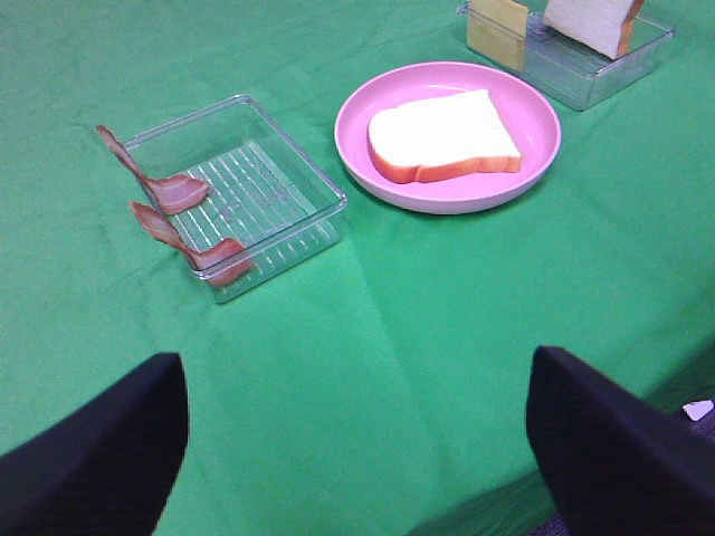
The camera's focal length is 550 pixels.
Query: Measure how much further back the surface at <151, 354> is relative to the surface at <644, 493>. Answer in a sentence.
Result: The surface at <151, 354> is farther from the camera than the surface at <644, 493> by 33.9 centimetres.
Query: Check whether the surface at <652, 27> lies at a greater depth than the surface at <120, 240>. (yes/no)
Result: Yes.
Query: From where this photo was taken, how far away is the surface at <667, 187>? Answer in a sentence.
Result: The surface at <667, 187> has a depth from the camera of 49.8 centimetres.
Query: Could you figure out which of the surface at <299, 495> and the surface at <16, 365> is farther away? Answer in a sentence.
Result: Of the surface at <299, 495> and the surface at <16, 365>, the more remote from the camera is the surface at <16, 365>.
Query: Straight-line distance, the surface at <644, 493> to the surface at <120, 240>? Answer in a sentence.
Result: The direct distance between the surface at <644, 493> and the surface at <120, 240> works out to 48.8 centimetres.
Query: The surface at <667, 187> is how far from the surface at <299, 495>? Answer in a sentence.
Result: The straight-line distance between the surface at <299, 495> and the surface at <667, 187> is 40.6 centimetres.
